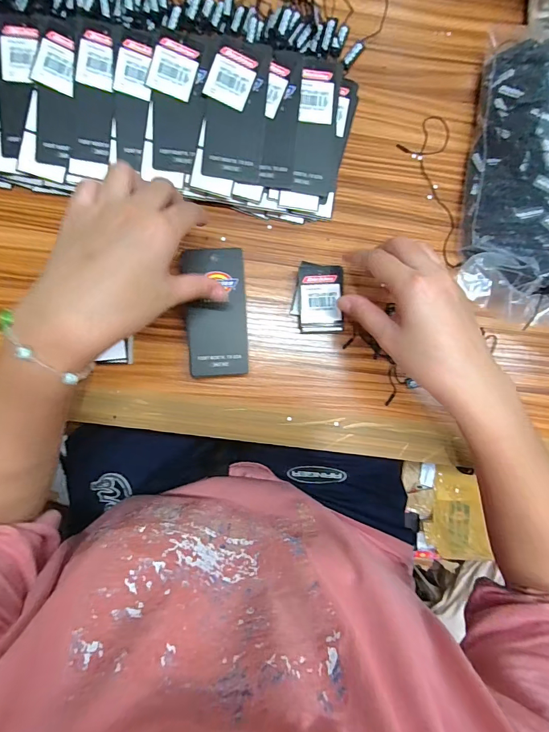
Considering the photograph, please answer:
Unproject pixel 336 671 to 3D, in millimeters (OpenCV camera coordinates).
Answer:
(33, 162, 196)

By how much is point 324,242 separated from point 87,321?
0.221m

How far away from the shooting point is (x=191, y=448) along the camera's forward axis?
0.444m

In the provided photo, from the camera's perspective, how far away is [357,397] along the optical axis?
34.4 cm

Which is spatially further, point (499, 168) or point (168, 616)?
point (499, 168)

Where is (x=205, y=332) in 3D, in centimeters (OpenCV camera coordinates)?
(-5.9, -2.8, 31.4)

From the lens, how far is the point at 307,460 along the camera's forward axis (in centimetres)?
42.5

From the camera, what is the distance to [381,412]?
1.130 feet

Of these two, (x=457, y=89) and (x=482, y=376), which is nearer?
(x=482, y=376)

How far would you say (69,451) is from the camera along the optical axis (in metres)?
0.462

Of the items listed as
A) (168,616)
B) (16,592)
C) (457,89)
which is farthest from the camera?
(457,89)

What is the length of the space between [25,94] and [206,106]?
143mm

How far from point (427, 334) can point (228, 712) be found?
0.233m

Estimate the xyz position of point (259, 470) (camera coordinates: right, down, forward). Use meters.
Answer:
(-0.017, 0.120, 0.425)

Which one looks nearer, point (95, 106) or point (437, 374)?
point (437, 374)

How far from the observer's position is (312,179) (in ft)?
1.064

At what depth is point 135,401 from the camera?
332 millimetres

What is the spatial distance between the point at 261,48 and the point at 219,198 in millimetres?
123

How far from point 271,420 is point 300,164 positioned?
22.6 cm

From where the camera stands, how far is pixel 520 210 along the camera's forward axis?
31.8 centimetres

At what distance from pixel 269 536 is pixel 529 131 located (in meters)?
0.393

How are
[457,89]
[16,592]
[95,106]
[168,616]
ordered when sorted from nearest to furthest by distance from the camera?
1. [168,616]
2. [16,592]
3. [95,106]
4. [457,89]

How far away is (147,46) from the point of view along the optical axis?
30.0 centimetres
